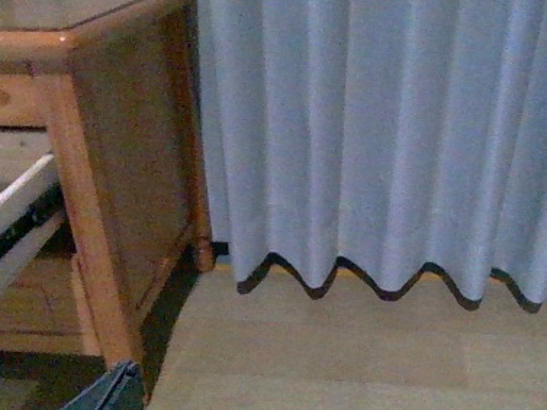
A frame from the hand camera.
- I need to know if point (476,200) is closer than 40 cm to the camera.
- nope
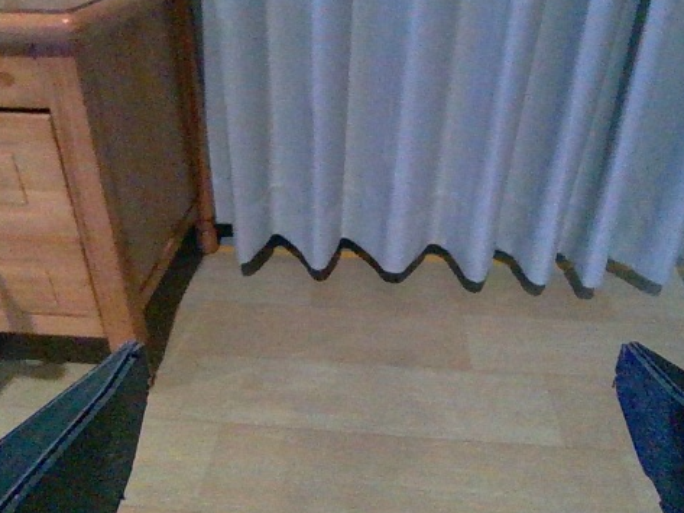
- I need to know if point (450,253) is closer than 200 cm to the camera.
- yep
